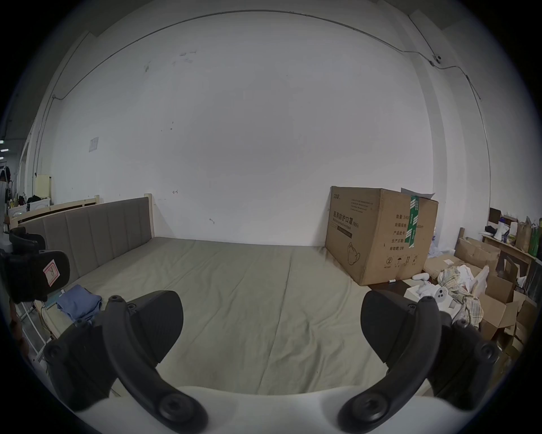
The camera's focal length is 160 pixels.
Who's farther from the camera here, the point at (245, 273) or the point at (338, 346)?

the point at (245, 273)

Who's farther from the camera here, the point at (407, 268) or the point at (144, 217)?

the point at (144, 217)

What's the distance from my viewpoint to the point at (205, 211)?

1.196 meters

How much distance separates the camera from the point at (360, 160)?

1.154 meters

